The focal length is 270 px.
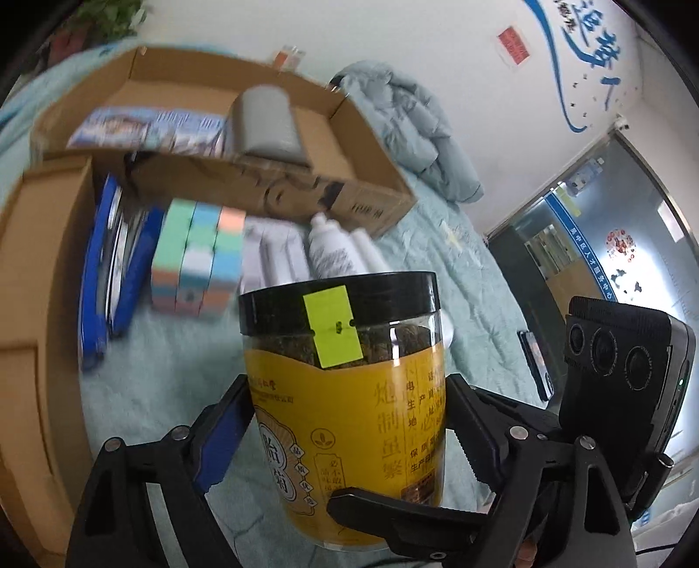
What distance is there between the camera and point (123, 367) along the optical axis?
0.132m

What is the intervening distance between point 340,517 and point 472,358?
12.80 inches

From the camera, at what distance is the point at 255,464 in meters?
0.153

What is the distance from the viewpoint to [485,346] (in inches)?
15.41

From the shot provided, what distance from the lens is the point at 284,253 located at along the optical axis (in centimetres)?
24.0

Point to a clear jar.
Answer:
(349, 420)

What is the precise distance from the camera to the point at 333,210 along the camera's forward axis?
29.2 centimetres

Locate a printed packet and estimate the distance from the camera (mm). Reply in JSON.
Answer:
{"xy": [148, 131], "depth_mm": 181}

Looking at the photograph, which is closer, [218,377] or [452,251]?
[218,377]

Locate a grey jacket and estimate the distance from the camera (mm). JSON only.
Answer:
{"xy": [419, 131], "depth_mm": 571}

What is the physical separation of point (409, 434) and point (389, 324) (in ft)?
0.124

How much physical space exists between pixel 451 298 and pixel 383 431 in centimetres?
35.4

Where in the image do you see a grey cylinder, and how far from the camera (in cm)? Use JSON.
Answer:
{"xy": [266, 127], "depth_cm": 21.4}

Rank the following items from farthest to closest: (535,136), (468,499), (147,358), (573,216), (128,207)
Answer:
1. (573,216)
2. (535,136)
3. (468,499)
4. (128,207)
5. (147,358)

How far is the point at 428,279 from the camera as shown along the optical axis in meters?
0.088

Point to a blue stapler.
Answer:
(105, 271)

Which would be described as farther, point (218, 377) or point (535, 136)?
point (535, 136)

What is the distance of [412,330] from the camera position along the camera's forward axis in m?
0.082

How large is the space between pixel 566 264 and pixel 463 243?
2.178 metres

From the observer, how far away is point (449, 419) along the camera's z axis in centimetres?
9.8

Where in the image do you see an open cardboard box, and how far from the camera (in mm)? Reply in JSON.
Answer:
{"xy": [349, 197], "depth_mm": 280}

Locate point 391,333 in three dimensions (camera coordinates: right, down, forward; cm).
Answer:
(1.2, 0.9, 7.8)

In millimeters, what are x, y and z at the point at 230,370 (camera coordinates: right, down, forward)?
(-86, 50, 179)
